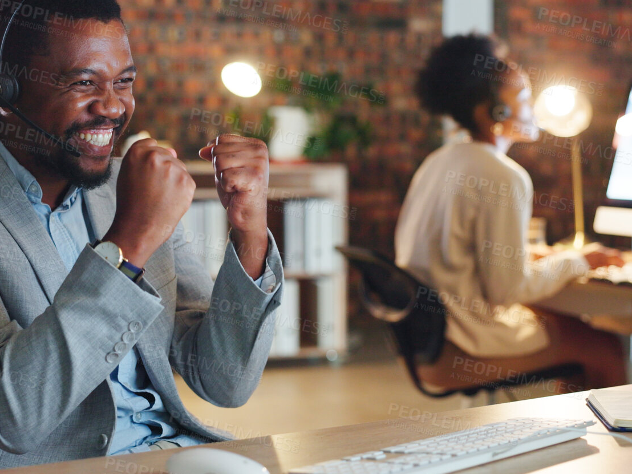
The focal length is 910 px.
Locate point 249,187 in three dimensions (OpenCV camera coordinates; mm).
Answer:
(-93, -69, 1281)

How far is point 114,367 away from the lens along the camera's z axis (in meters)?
1.14

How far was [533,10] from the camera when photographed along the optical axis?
520 cm

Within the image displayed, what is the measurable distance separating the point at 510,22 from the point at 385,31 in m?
0.71

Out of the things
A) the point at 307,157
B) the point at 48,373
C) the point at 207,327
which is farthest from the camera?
the point at 307,157

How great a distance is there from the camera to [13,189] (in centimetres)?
128

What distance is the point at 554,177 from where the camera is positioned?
5.25 metres

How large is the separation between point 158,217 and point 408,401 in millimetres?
2709

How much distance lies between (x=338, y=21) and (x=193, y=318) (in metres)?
3.84

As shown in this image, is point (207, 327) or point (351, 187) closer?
point (207, 327)

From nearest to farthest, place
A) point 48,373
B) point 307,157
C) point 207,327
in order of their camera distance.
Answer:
1. point 48,373
2. point 207,327
3. point 307,157

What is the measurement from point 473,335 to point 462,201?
366 millimetres

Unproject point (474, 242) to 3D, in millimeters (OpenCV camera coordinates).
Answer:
(441, 14, 2558)

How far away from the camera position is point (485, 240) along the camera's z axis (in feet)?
8.13

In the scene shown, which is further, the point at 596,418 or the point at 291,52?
the point at 291,52

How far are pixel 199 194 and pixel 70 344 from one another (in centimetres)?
330

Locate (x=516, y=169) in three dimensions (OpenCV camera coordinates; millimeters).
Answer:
(553, -188, 2539)

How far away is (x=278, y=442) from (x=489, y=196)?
1581mm

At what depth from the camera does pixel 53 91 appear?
132cm

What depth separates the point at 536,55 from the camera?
17.1 ft

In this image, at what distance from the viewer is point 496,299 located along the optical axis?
2.48 m

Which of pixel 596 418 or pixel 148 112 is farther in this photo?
pixel 148 112

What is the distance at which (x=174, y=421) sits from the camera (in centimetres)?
137
